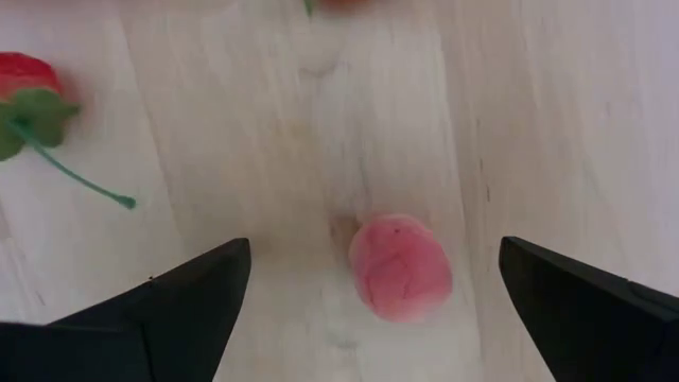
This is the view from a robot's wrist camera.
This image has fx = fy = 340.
lateral correction for the pink toy fruit at (397, 255) (inches; count left as positive): -0.2
alignment offset from the tool axis to the stem at (17, 127) (inches; use signs: + is left and down): 3.7, -1.6
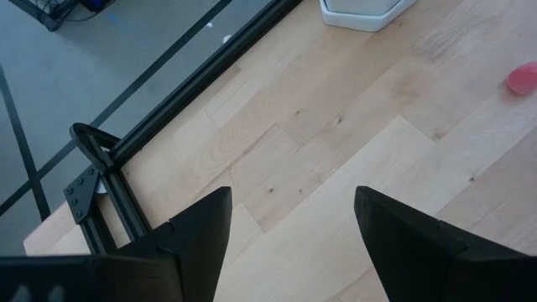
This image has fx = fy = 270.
lateral correction for the red fruit at (523, 76) (inches; use signs: + is left): -8.9
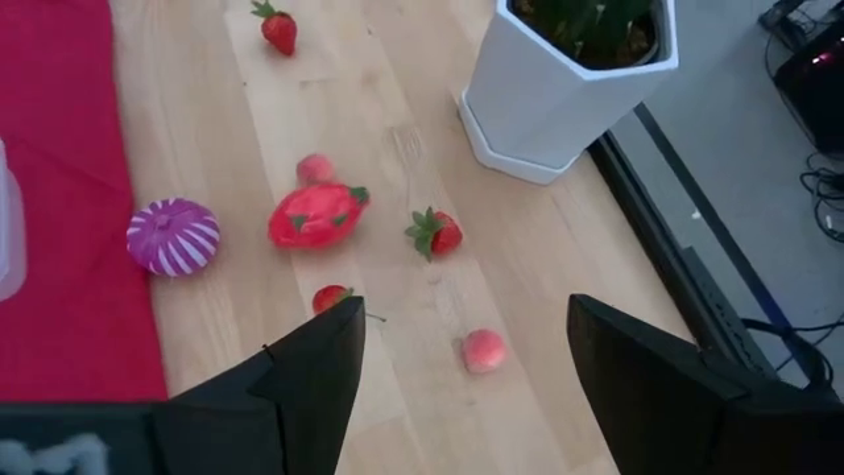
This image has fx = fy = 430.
lateral correction for the pink ball at (484, 350) (inches; positive means left): -1.3
